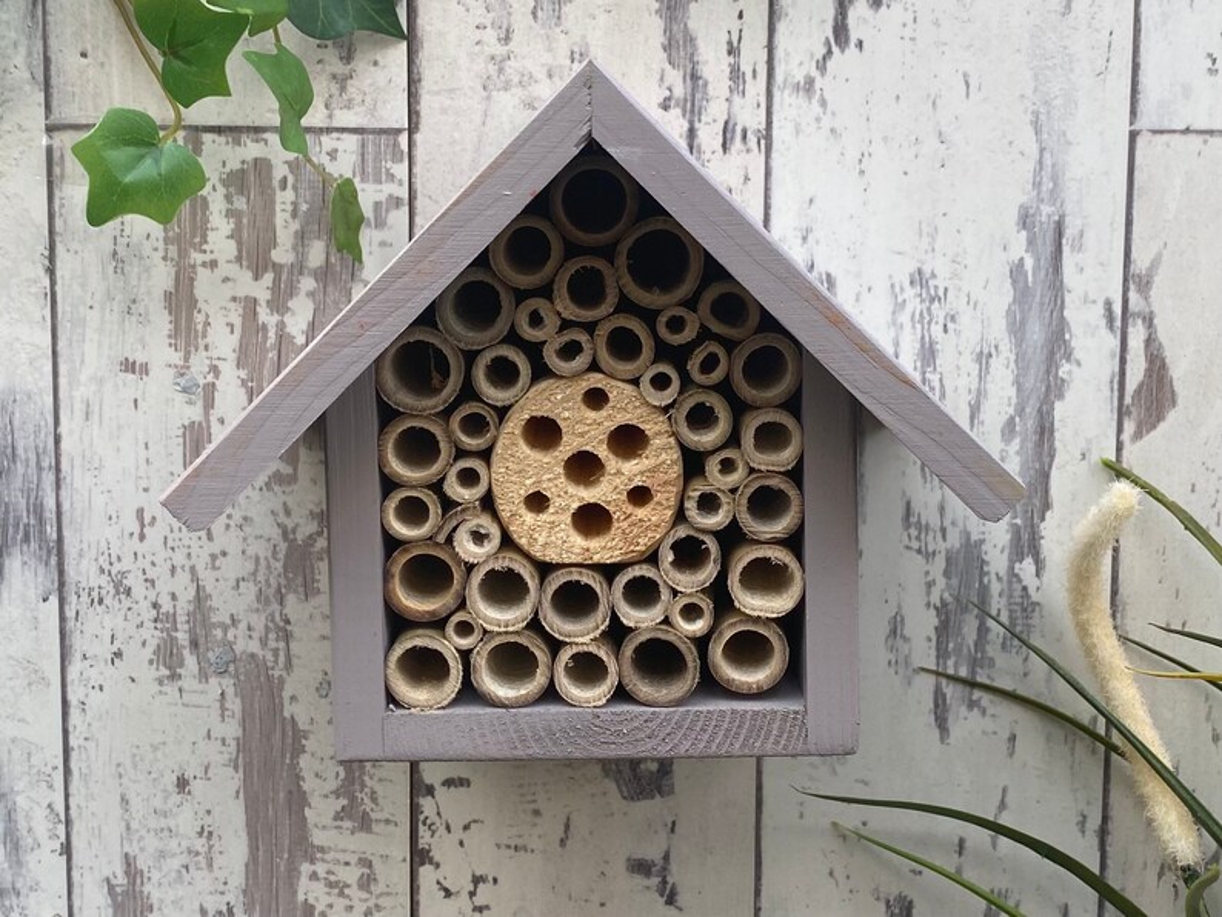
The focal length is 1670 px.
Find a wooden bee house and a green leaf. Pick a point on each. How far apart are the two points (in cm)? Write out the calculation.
Wooden bee house: pixel (594, 465), depth ≈ 39.0 cm
Green leaf: pixel (1008, 836), depth ≈ 43.1 cm
Gap in the image plane ≈ 14.3 cm
Depth gap = 43.1 - 39.0 = 4.1 cm
Straight-line distance = √(gap in the image plane² + depth gap²) = √(14.3² + 4.1²) = 14.9 cm
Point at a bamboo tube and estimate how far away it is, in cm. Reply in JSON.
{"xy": [659, 263], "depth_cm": 40.7}
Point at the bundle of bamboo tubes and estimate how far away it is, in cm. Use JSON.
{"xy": [588, 466], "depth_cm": 39.0}
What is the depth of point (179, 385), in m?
0.463
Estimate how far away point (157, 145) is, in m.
0.426
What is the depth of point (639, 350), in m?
0.388
